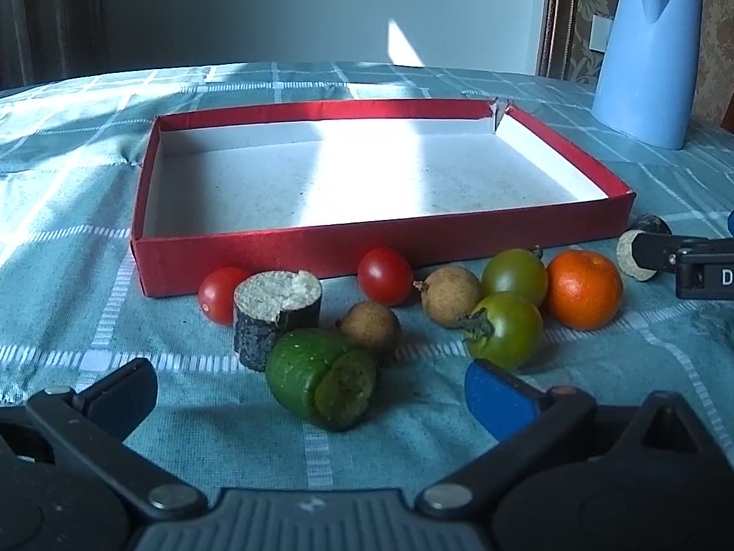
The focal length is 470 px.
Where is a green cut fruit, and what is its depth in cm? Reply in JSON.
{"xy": [322, 388], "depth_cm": 14.5}
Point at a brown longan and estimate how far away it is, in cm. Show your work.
Location: (370, 325)
Edge pixels: (347, 311), (397, 342)
Span in the image = sqrt((397 - 347)^2 + (342 - 311)^2) = 59 px
Actual span ≈ 2.4 cm
Depth = focal length * actual span / span in the image = 470 * 2.4 / 59 = 19.1 cm
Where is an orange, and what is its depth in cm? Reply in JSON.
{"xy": [584, 288], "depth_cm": 19.5}
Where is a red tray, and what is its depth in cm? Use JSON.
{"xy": [390, 238], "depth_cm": 22.6}
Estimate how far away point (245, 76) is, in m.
0.592
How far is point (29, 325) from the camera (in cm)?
19.2
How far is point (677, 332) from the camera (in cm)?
19.3
